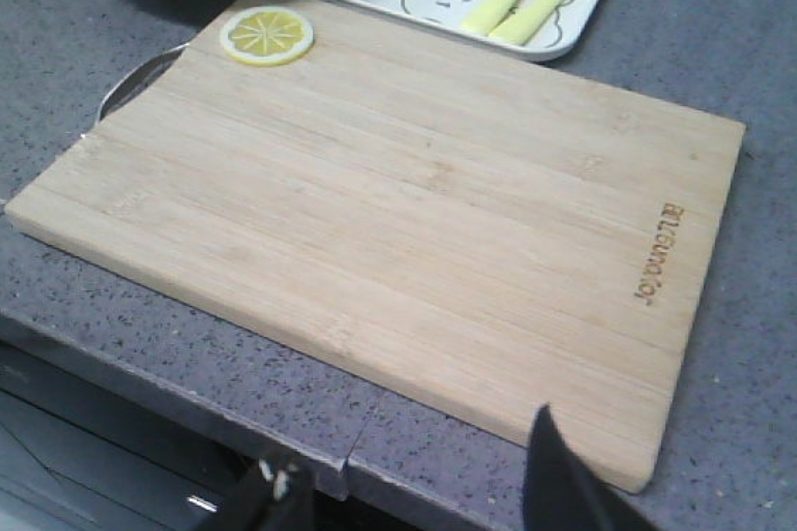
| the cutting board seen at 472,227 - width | 32.2 cm |
